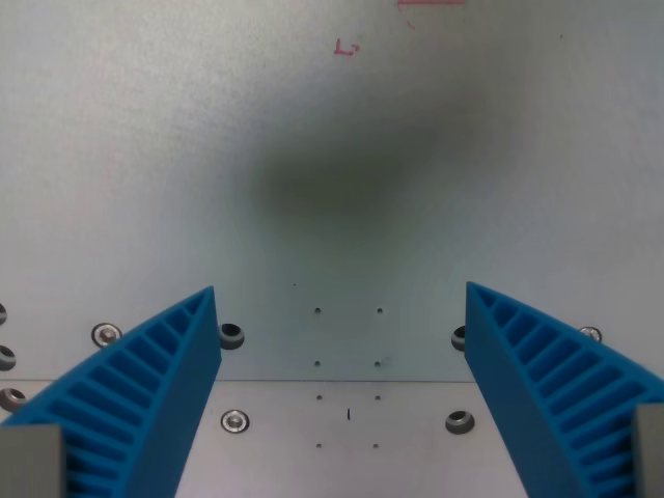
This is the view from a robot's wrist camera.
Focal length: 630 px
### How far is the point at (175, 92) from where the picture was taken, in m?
It's 0.345m away.

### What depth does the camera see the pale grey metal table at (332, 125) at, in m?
The camera is 0.355m from the pale grey metal table at (332, 125).

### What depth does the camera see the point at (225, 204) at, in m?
0.375m or so.

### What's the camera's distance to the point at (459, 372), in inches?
Roughly 17.0in.

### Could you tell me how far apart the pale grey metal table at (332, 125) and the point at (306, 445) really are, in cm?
approx 23.5cm

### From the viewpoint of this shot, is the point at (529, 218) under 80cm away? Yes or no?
yes

